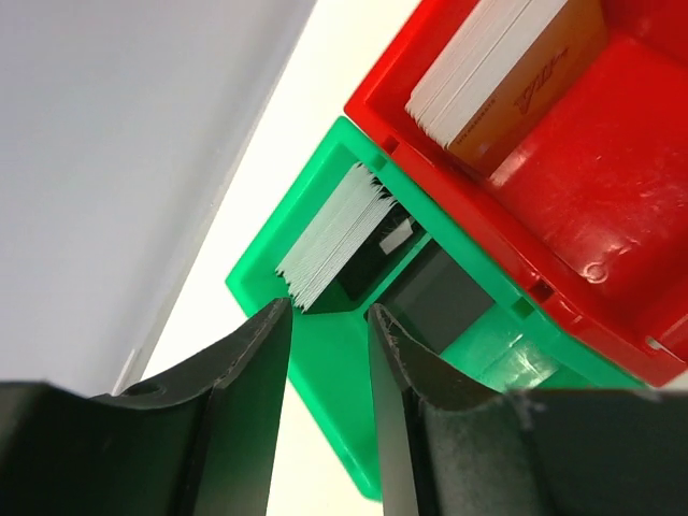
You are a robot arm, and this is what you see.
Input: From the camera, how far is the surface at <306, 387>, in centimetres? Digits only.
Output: 21.8
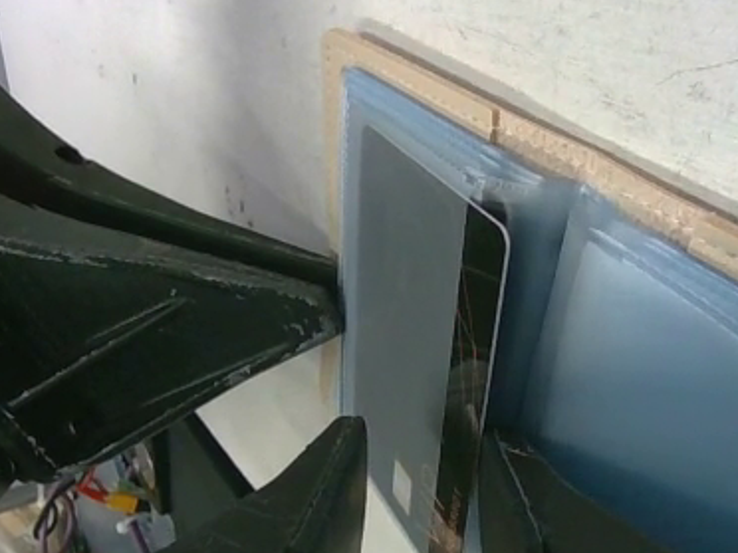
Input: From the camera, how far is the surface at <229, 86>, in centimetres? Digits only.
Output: 24.6
